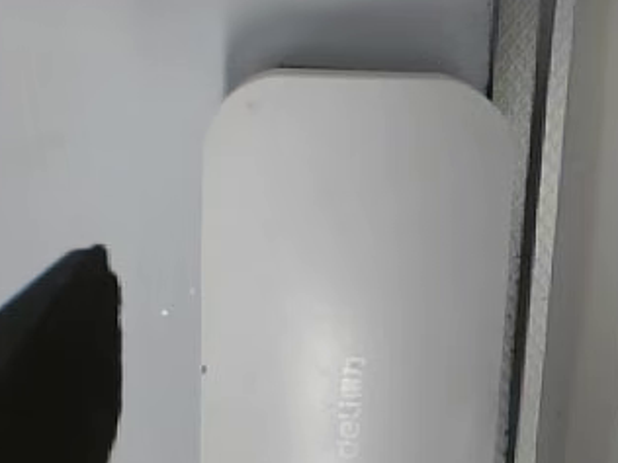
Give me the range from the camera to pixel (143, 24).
approximately 8.1 inches
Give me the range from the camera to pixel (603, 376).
approximately 9.5 inches
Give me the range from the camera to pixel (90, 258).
approximately 4.5 inches
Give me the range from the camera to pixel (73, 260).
approximately 4.5 inches
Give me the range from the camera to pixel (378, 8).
approximately 8.0 inches
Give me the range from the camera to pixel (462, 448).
approximately 9.2 inches
